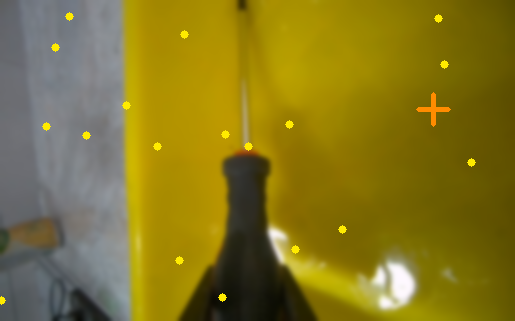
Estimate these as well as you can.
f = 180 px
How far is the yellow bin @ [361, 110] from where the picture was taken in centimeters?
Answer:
10.0 centimetres
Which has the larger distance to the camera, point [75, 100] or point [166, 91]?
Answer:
Point [75, 100]
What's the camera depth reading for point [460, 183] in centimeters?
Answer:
8.5 centimetres
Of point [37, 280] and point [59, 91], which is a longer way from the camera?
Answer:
Point [37, 280]
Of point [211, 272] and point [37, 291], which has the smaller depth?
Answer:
Point [211, 272]
